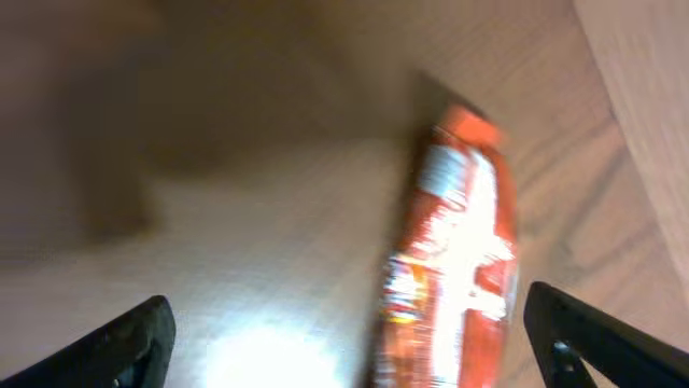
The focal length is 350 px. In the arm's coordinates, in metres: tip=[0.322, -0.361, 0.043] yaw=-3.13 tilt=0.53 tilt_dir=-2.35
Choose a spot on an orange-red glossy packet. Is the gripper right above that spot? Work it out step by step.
Orange-red glossy packet: at (452, 259)
Going straight down, the gripper lands at: (291, 268)
Error right in the picture ≈ 0.074 m
Error up in the picture ≈ 0.000 m
Picture right, in the arm's axes = (cos(yaw), sin(yaw)) = (cos(-3.13), sin(-3.13)) = (-1.000, -0.012)
Picture up, in the arm's axes = (-sin(yaw), cos(yaw)) = (0.012, -1.000)
Move = error right * picture right + error up * picture up = 0.074 * (-1.000, -0.012) + 0.000 * (0.012, -1.000) = (-0.074, -0.001) m
New position = tip + move = (0.322, -0.361) + (-0.074, -0.001) = (0.248, -0.362) m
Distance to move = sqrt((-0.074)^2 + (-0.001)^2) = 0.074 m
Lined up (within 0.02 m)? 0.074 >= 0.02, so no
